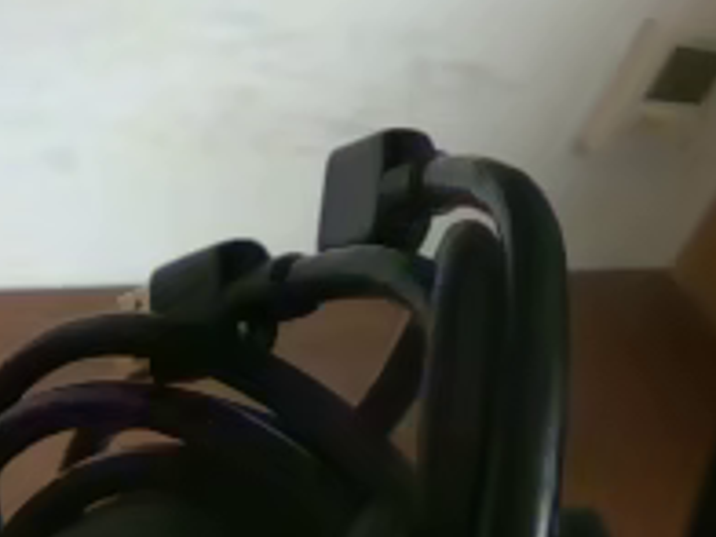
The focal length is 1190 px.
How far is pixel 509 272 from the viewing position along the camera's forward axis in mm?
106

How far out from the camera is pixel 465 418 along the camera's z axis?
97mm

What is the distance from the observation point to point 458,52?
31.15 inches

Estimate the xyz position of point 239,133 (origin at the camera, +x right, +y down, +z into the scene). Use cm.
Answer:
(-7.2, -8.5, 74.6)

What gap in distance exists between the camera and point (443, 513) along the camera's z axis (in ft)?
0.305

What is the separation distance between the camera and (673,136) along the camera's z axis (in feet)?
3.242

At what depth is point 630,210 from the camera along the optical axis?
40.72 inches

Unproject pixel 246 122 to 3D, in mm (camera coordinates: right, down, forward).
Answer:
(-67, -92, 745)

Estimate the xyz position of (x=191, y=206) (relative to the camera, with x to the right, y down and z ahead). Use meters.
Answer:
(-0.103, -0.041, 0.771)

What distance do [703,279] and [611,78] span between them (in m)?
0.317

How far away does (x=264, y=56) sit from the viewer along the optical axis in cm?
71.3

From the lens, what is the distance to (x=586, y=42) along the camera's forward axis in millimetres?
850

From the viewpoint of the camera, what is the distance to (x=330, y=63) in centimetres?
74.4

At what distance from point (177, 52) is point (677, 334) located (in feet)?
1.860
